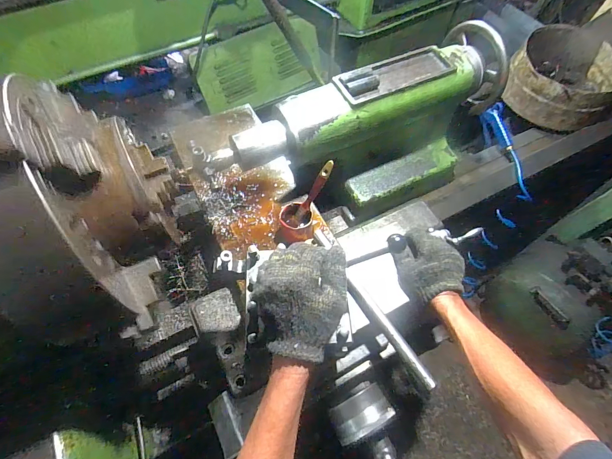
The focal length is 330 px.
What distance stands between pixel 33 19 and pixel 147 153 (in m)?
1.06

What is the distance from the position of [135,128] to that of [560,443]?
1796mm

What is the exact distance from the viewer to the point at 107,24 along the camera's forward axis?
1266 mm

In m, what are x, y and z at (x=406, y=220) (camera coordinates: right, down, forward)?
(0.233, -0.020, 0.762)

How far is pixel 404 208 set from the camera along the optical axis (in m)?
0.77

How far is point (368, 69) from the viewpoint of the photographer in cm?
63.5

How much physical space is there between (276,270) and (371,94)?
1.354 feet

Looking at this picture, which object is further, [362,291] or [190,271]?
[190,271]

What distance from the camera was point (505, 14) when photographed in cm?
195.5

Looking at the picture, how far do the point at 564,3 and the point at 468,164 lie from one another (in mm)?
1867

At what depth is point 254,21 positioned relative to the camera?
4.835 feet

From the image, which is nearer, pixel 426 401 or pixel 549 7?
pixel 426 401

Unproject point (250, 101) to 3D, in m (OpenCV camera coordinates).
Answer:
(-0.270, -0.632, 1.654)

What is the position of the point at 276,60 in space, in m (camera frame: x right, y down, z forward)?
(-0.142, -0.821, 1.628)

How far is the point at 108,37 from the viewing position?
1.29 meters

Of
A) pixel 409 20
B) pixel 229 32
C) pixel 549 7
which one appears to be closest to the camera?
pixel 229 32

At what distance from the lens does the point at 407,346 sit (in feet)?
1.62

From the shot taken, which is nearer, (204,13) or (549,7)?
(204,13)

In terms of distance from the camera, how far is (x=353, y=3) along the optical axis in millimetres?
1506

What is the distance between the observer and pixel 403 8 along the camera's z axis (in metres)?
1.58

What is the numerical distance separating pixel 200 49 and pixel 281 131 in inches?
41.90

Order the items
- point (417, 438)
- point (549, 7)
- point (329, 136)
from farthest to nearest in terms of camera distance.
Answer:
point (549, 7)
point (417, 438)
point (329, 136)

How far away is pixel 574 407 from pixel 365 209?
1.43 metres
